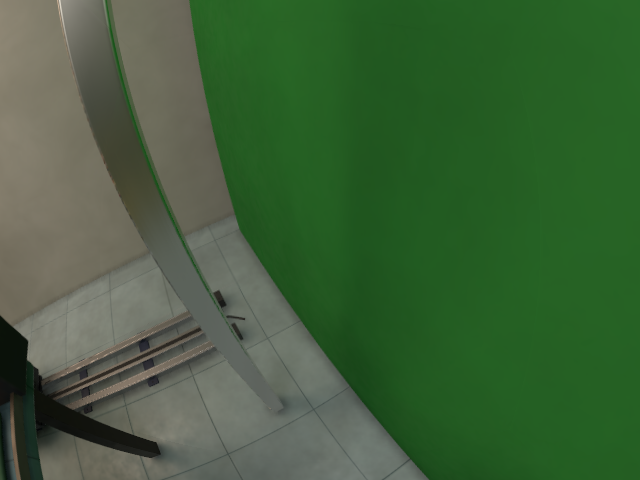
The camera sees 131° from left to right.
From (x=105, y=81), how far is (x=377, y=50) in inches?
11.74

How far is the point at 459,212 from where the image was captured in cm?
28.7

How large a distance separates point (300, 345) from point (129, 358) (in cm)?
88.1

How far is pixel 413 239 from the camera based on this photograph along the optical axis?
377 mm

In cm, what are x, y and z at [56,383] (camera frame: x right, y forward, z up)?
(-148.8, 92.7, -81.0)

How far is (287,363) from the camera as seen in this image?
113.8cm

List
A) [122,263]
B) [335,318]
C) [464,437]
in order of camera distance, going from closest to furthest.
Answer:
[464,437] → [335,318] → [122,263]

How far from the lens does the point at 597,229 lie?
150 millimetres

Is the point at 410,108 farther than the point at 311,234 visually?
No

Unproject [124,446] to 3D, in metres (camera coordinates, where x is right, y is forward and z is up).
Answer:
(-0.683, 0.619, -0.722)

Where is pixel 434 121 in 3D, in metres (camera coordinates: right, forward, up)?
(0.122, 0.263, 0.126)

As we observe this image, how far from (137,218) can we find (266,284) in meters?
1.207

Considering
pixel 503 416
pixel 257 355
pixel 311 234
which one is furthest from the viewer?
pixel 257 355

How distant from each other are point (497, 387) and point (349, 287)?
1.283 ft

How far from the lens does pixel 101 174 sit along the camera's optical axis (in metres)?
1.206

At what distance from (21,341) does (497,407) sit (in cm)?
99.5

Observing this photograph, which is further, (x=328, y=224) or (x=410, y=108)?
(x=328, y=224)

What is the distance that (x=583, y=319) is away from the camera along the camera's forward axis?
0.179m

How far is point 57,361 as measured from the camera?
3.378 ft

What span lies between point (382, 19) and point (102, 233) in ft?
6.028

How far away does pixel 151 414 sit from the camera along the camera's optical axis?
92.3cm

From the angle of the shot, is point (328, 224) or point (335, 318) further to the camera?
point (335, 318)

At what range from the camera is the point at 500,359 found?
29.9cm
